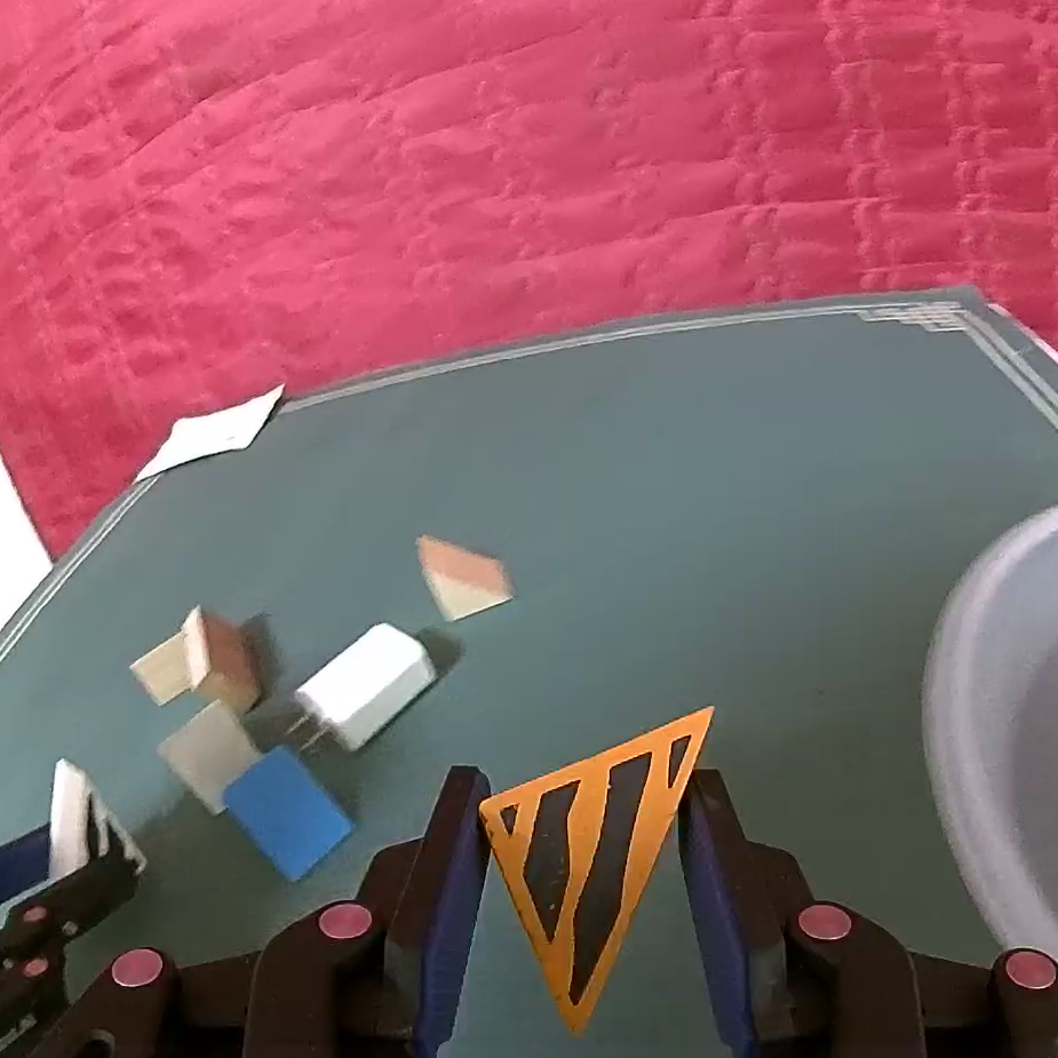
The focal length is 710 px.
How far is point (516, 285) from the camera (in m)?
0.581
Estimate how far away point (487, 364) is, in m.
0.547
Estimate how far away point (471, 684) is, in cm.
26.5
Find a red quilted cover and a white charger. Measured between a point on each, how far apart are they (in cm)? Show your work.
Red quilted cover: pixel (237, 110), depth ≈ 48.7 cm
White charger: pixel (364, 687), depth ≈ 24.5 cm
Offset across the image ≈ 55.2 cm
Depth offset = 48.7 - 24.5 = 24.2 cm
Distance = sqrt(offset across the image^2 + depth offset^2) = sqrt(55.2^2 + 24.2^2) = 60.3 cm
